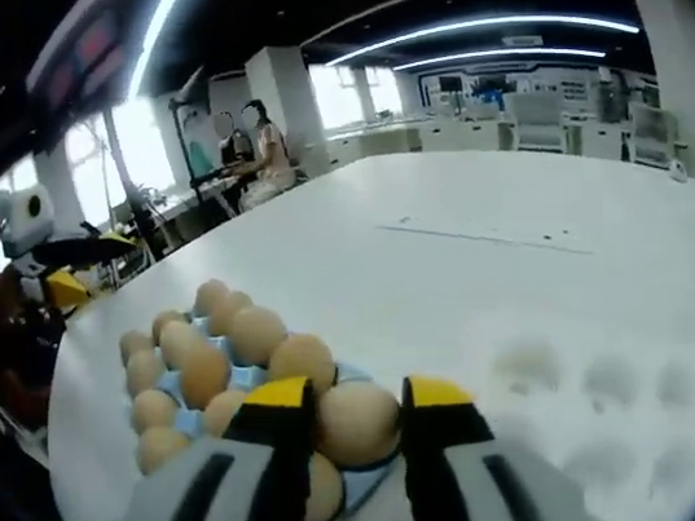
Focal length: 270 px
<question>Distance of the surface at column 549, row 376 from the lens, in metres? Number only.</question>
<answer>0.125</answer>
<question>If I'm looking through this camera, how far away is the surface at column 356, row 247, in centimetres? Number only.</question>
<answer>35.2</answer>
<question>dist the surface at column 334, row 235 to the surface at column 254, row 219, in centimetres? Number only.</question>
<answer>29.9</answer>
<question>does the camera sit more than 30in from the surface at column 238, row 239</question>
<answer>no</answer>
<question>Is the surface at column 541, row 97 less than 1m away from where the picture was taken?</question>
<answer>no</answer>
